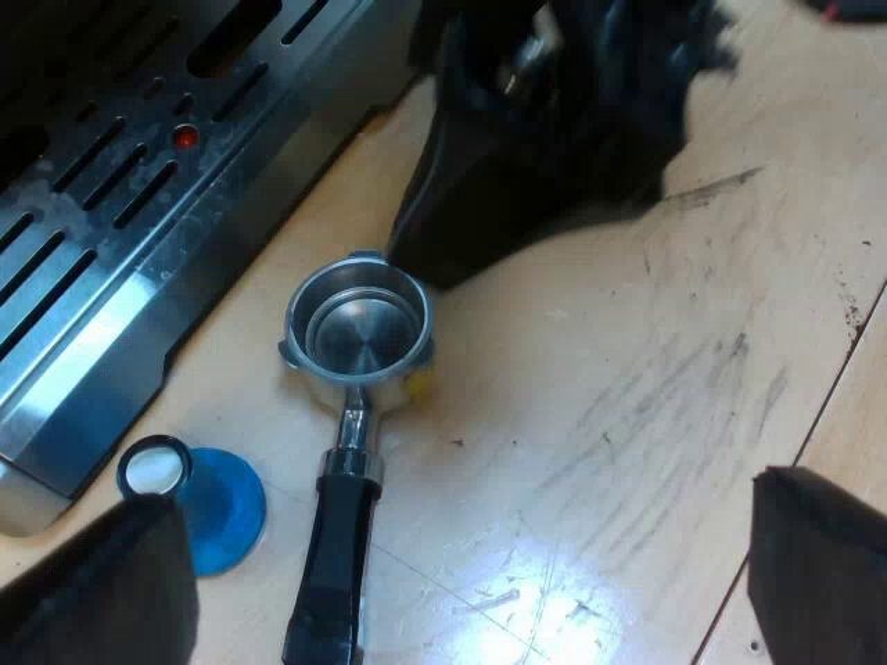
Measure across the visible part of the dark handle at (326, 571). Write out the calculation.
Actual size ≈ 2.1 cm
Edges: (305, 568), (362, 576)
Size in pixels = √((362 − 305)² + (576 − 568)²) = 58 px
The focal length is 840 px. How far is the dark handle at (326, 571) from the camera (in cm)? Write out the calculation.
Depth = focal length × actual size / size in pixels = 840 × 2.1 / 58 = 30.4 cm
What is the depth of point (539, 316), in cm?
38.0
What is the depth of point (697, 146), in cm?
41.9
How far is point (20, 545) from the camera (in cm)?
33.2
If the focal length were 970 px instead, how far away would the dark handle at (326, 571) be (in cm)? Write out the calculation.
Depth = focal length × actual size / size in pixels = 970 × 2.1 / 58 = 35.1 cm
